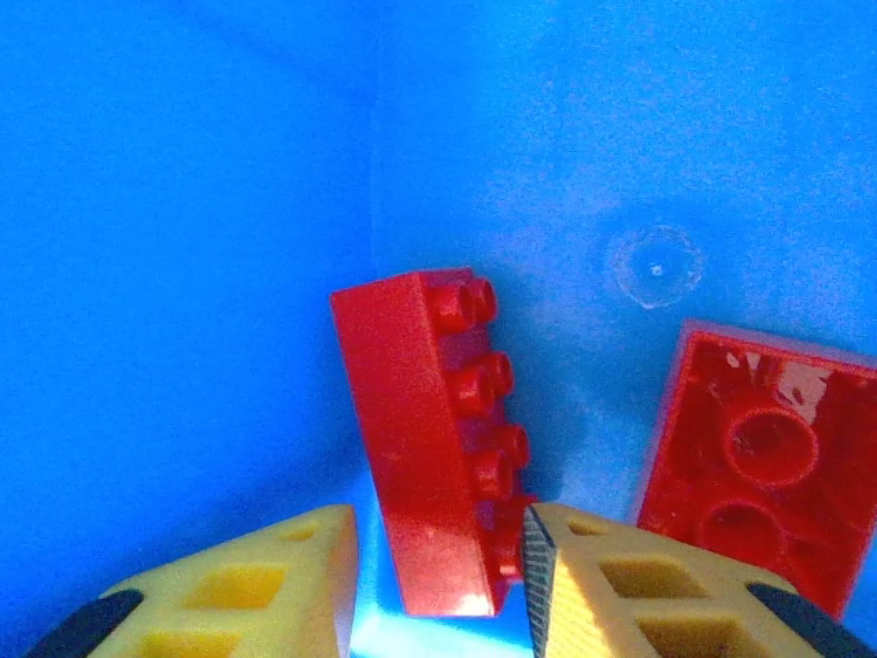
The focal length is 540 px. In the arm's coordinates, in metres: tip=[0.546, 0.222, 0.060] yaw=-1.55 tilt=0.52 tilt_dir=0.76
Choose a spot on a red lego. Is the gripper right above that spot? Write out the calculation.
Red lego: pixel (430, 383)
Spot straight below the gripper: (448, 524)
Error right in the picture ≈ -0.002 m
Error up in the picture ≈ 0.026 m
Picture right, in the arm's axes = (cos(yaw), sin(yaw)) = (cos(-1.55), sin(-1.55)) = (0.021, -1.000)
Picture up, in the arm's axes = (-sin(yaw), cos(yaw)) = (1.000, 0.021)
Move = error right · picture right + error up · picture up = -0.002 · (0.021, -1.000) + 0.026 · (1.000, 0.021) = (0.026, 0.003) m
Target = tip + move = (0.546, 0.222) + (0.026, 0.003) = (0.572, 0.225) m
Length of the move = √(0.026² + 0.003²) = 0.026 m
Lined up (within 0.02 m)? 0.026 ≥ 0.02, so no
